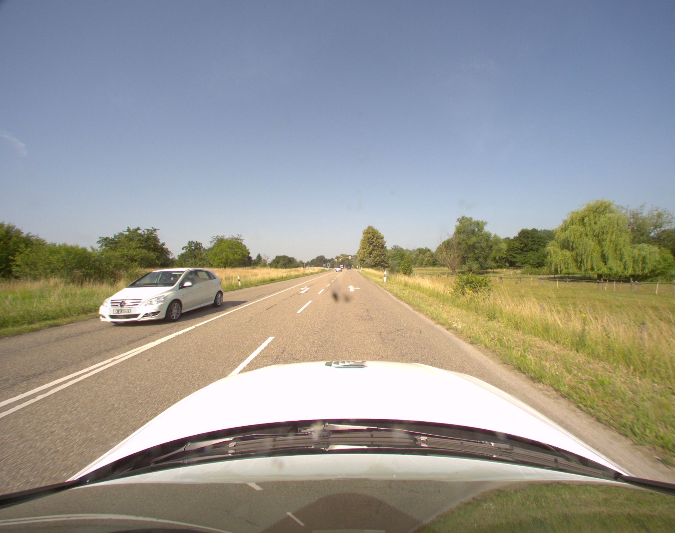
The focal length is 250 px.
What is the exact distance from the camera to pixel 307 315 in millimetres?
7941

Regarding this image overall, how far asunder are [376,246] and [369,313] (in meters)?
70.1

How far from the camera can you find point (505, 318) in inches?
284

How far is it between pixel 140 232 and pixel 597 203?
261 feet

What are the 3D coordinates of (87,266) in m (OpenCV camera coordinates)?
(-22.46, 0.10, 22.29)

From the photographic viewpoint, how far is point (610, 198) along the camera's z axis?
4144 cm

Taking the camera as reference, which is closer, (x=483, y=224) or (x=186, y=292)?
(x=186, y=292)

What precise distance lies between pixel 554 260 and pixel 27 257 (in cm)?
6943

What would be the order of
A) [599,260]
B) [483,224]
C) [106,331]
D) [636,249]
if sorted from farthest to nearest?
[483,224], [599,260], [636,249], [106,331]

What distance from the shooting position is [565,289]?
3161 cm

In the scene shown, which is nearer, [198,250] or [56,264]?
[56,264]

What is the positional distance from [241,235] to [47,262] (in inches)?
2284

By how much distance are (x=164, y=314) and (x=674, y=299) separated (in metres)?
37.1

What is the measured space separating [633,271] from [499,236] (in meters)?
34.8

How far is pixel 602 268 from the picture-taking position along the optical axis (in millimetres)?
40706

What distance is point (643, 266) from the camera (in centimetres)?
3850

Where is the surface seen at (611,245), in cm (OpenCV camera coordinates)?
(4198, -309, 3932)

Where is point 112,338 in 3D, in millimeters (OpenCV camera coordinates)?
(-5116, 1627, 5630)

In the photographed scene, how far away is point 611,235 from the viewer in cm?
3914

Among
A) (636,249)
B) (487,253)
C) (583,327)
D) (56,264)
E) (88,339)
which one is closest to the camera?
(583,327)

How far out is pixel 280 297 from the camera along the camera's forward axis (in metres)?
13.2

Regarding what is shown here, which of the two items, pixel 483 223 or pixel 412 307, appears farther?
pixel 483 223

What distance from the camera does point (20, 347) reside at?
5191 millimetres
